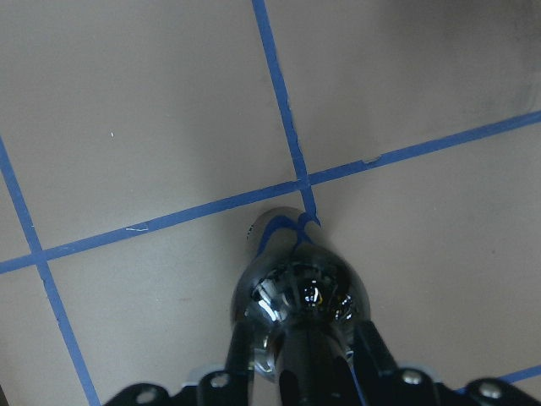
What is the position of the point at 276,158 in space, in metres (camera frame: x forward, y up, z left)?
(0.341, 0.040, -0.004)

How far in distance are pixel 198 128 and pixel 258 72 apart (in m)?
0.069

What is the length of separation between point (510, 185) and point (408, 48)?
0.153 m

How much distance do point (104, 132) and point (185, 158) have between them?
0.071 metres

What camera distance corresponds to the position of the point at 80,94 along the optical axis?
327mm

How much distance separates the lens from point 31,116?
0.328 metres

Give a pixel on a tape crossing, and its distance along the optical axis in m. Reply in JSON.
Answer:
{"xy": [307, 181], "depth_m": 0.345}

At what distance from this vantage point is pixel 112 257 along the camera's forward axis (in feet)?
1.143

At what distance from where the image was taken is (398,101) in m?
0.338

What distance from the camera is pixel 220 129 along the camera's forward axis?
13.20 inches

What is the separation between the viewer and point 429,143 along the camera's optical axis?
1.128 feet

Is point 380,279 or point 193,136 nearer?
point 193,136

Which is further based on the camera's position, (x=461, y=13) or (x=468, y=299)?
(x=468, y=299)

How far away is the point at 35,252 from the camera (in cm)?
34.5

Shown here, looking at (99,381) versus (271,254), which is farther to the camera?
(99,381)

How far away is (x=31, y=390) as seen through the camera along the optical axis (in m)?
0.364

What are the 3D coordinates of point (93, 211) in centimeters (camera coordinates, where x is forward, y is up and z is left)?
(34.2, -0.6, 15.6)

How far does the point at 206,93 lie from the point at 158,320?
0.682 ft
